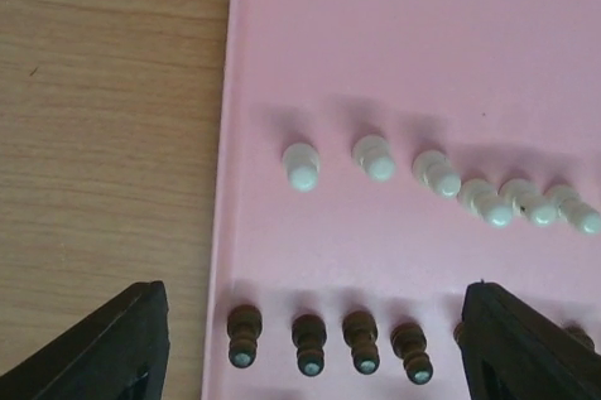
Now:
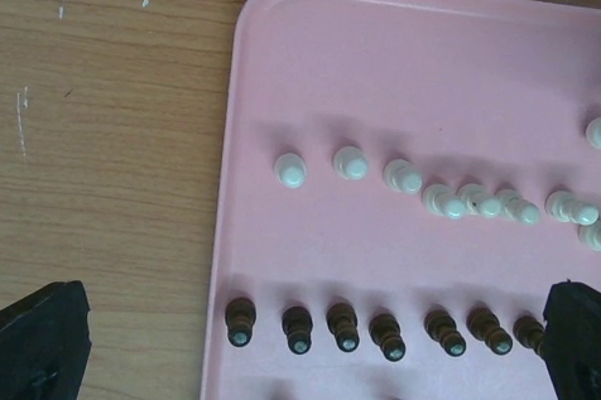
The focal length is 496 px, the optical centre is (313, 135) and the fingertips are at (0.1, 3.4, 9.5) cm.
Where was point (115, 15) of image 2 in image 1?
out of view
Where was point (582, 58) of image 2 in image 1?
out of view
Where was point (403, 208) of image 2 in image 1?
[434, 208]
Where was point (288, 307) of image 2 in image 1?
[299, 315]
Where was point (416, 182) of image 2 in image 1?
[453, 185]
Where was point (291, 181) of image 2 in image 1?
[302, 176]
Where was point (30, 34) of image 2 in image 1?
out of view
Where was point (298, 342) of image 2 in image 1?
[309, 364]
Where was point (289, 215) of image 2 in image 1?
[300, 214]
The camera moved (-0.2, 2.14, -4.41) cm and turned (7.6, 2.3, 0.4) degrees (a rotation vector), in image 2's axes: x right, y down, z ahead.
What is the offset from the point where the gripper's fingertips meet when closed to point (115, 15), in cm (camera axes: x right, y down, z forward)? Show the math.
Same point in image 1: out of view, so can't triangulate
Depth ≈ 24.0 cm
Right of the camera = (x − centre x) × depth / focal length = (115 − 313) × 24.0 / 496 = -9.6 cm
Down from the camera = (y − centre y) × depth / focal length = (15 − 135) × 24.0 / 496 = -5.8 cm
From the fingertips = (right, down, depth) − fingertips = (-9.6, -5.8, 24.0) − (0.1, 3.4, 9.5) = (-9.7, -9.2, 14.5) cm
Would the fingertips close on that exact spot? no
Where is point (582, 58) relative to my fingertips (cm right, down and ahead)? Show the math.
Same point in image 1: out of view, so can't triangulate
Depth ≈ 25.8 cm
Right of the camera ≈ 14.2 cm
Down from the camera ≈ -4.0 cm
From the fingertips = (right, down, depth) − fingertips = (14.2, -4.0, 25.8) − (0.1, 3.4, 9.5) = (14.1, -7.4, 16.3) cm
Would the fingertips close on that exact spot? no
